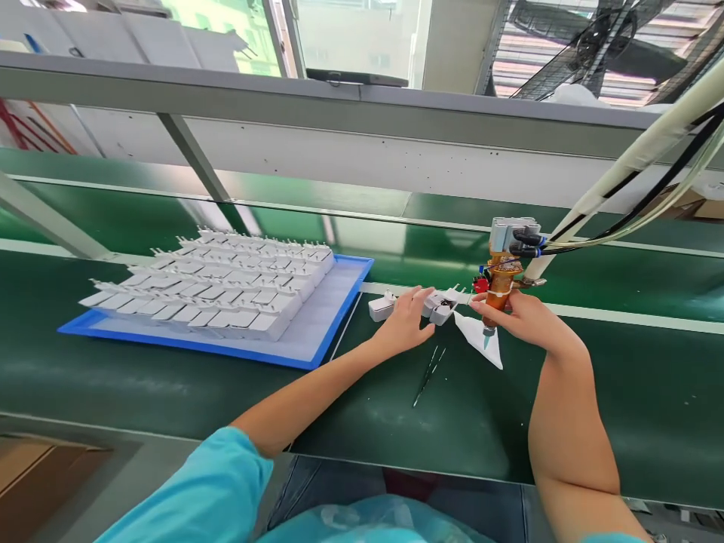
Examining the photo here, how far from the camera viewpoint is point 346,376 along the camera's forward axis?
0.33m

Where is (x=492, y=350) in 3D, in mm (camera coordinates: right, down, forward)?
(246, 201, 409)

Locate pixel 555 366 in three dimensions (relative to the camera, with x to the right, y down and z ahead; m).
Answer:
(0.217, 0.142, 0.228)

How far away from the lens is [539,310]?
0.24m

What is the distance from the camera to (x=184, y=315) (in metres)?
0.48

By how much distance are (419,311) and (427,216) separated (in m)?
1.50

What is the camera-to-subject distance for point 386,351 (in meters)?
0.34

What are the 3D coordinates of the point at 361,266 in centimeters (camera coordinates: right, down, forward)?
(0.2, -1.7, 59.1)

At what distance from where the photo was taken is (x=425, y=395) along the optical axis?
36.2cm

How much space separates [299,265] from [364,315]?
0.21 meters

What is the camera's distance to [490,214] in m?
1.69

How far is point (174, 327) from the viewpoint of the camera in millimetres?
523

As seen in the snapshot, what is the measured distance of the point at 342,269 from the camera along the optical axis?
0.61m

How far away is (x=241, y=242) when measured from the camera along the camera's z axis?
650 mm
